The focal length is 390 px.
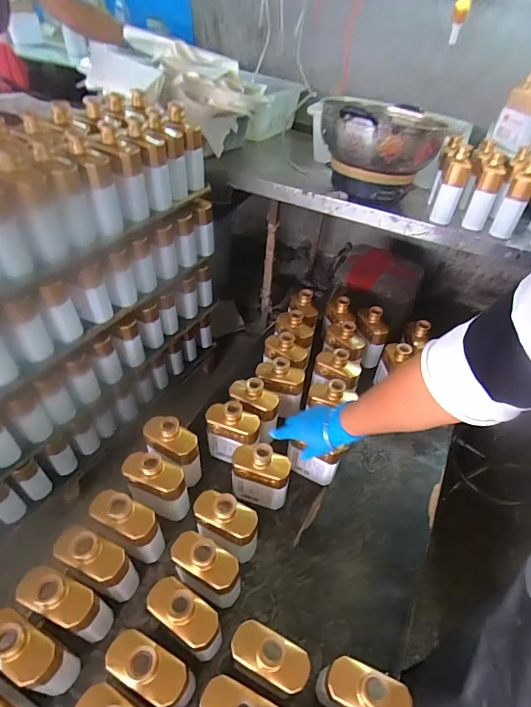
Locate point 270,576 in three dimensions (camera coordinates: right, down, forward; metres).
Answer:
(0.010, 0.429, 0.709)

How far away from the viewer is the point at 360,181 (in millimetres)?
1048

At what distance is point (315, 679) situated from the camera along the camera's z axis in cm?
58.4

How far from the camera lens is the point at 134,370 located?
1.103 m

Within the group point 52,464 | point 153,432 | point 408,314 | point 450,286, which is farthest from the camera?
point 450,286

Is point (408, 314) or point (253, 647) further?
point (408, 314)

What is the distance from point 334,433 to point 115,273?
0.652 m

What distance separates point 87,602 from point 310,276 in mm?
1615

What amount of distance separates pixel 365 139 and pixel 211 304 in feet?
2.107

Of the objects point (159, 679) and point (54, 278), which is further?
point (54, 278)

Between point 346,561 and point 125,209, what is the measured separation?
84.7 cm

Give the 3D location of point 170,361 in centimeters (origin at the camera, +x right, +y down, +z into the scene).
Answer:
(-29.4, 3.1, 125.0)

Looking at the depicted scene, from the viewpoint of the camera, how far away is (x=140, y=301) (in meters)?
1.011

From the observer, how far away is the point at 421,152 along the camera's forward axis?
1002 millimetres

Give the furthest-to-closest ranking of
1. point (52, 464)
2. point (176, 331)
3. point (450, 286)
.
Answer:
point (450, 286) > point (176, 331) > point (52, 464)

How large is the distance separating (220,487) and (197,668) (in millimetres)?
333

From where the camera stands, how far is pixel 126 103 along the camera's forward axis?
3.324ft

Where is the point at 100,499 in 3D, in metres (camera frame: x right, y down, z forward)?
(-0.276, 0.251, 0.659)

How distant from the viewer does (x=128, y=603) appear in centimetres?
67.3

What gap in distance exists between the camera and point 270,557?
2.399 ft

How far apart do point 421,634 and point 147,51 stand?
5.628 feet

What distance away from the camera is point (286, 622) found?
2.134 feet

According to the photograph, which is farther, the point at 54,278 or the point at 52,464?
the point at 52,464
